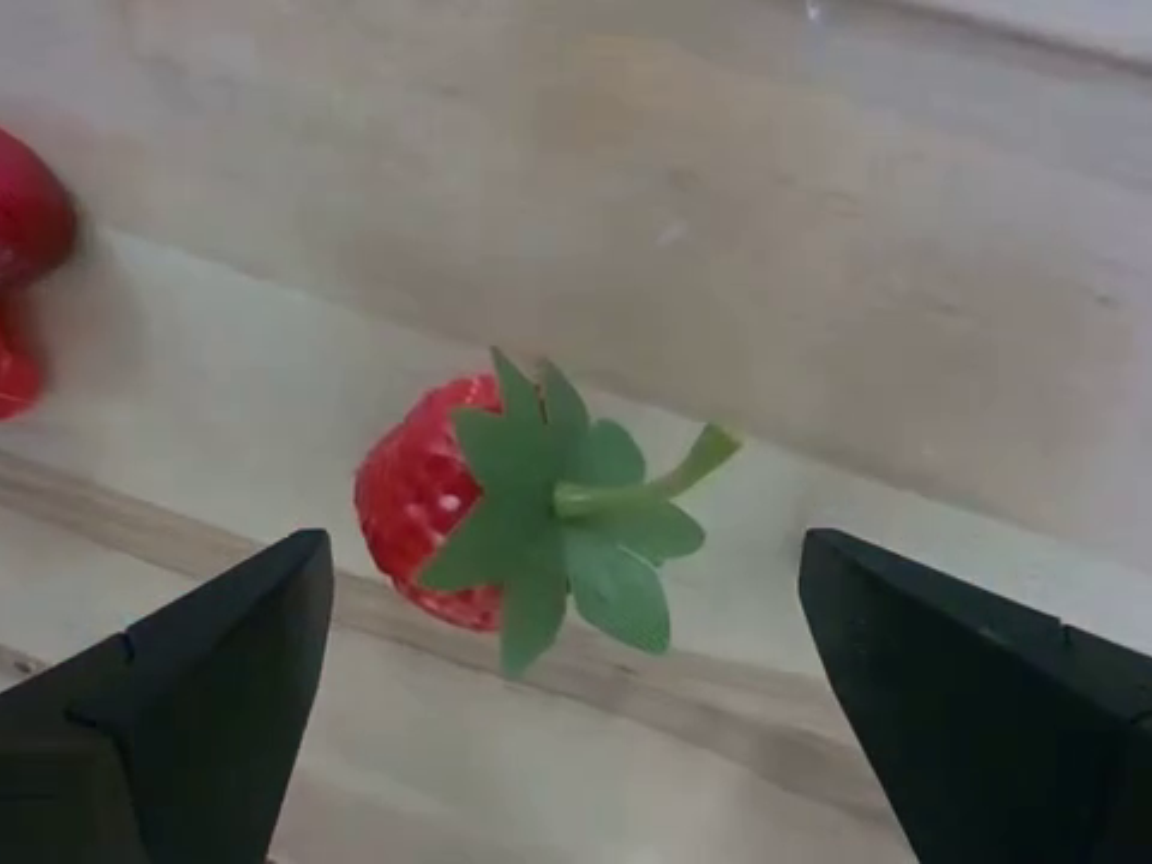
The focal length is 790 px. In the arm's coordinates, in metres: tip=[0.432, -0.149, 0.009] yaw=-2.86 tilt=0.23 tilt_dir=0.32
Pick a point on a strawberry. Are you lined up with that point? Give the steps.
Strawberry: at (474, 514)
Going straight down, the gripper lands at: (592, 560)
Offset right in the picture ≈ -0.010 m
Offset up in the picture ≈ 0.016 m
Picture right, in the arm's axes = (cos(yaw), sin(yaw)) = (cos(-2.86), sin(-2.86)) = (-0.961, -0.278)
Picture up, in the arm's axes = (-sin(yaw), cos(yaw)) = (0.278, -0.961)
Move = offset right × picture right + offset up × picture up = -0.010 × (-0.961, -0.278) + 0.016 × (0.278, -0.961) = (0.014, -0.013) m
New position = tip + move = (0.432, -0.149) + (0.014, -0.013) = (0.446, -0.162) m
Length of the move = √(0.014² + (-0.013)²) = 0.019 m
Lined up (within 0.02 m)? 0.019 < 0.02, so yes
